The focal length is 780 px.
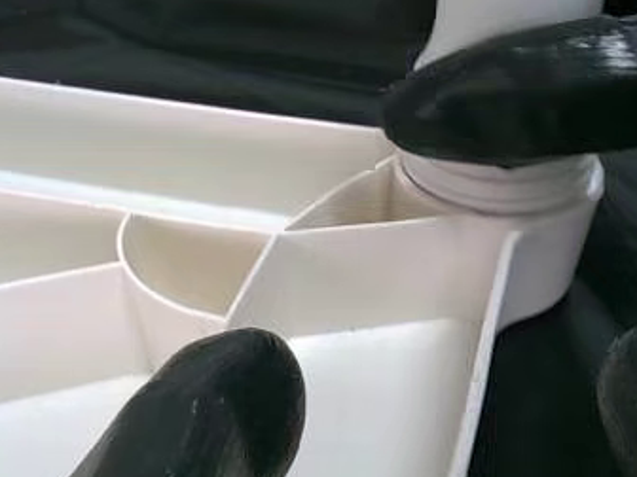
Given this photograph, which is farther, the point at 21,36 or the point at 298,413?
the point at 21,36

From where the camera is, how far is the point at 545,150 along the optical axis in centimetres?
16.4

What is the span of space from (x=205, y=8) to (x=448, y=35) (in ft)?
0.768

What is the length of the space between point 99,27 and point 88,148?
0.184 m

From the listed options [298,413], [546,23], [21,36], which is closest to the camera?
[298,413]

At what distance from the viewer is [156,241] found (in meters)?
0.190

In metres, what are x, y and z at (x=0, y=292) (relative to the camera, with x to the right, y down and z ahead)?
(-0.071, 0.013, 0.179)

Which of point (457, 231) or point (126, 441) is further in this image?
point (457, 231)

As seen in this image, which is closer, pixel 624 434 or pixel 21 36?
pixel 624 434

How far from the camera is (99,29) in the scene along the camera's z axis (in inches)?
15.32

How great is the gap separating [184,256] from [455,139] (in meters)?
0.071

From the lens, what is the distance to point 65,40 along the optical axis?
37.5 centimetres

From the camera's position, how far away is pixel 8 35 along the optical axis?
1.228ft

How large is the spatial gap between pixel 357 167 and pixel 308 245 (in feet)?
0.106

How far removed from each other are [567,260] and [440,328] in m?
0.043

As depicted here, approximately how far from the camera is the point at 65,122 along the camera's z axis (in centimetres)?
22.5

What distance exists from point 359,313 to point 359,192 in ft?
0.103

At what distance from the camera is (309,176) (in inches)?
8.46

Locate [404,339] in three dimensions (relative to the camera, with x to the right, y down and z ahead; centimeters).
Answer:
(2.1, 2.5, 19.1)

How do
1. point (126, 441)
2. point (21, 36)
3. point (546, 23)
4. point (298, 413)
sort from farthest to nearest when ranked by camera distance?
1. point (21, 36)
2. point (546, 23)
3. point (298, 413)
4. point (126, 441)

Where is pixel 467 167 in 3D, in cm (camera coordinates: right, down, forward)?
(3.5, -1.6, 18.3)

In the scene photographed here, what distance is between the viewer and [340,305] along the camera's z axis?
0.623 ft

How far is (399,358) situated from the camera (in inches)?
7.28
